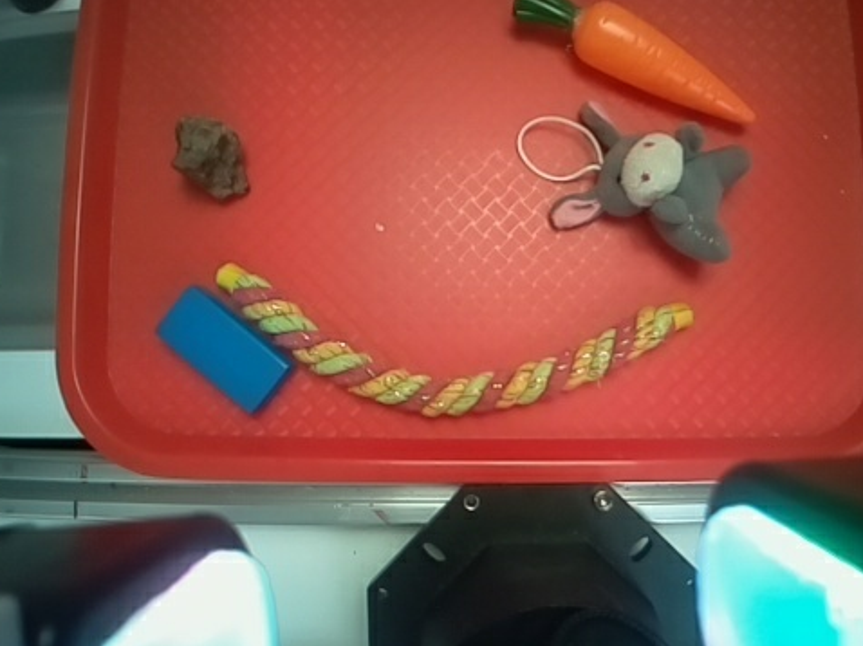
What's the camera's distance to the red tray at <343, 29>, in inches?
11.3 in
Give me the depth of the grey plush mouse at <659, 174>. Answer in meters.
0.251 m
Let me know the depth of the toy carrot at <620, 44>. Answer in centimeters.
26.8 cm
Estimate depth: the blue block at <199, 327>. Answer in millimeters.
265 mm
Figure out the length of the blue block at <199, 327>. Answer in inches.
2.4 in
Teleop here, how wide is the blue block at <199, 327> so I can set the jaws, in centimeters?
3.0 cm
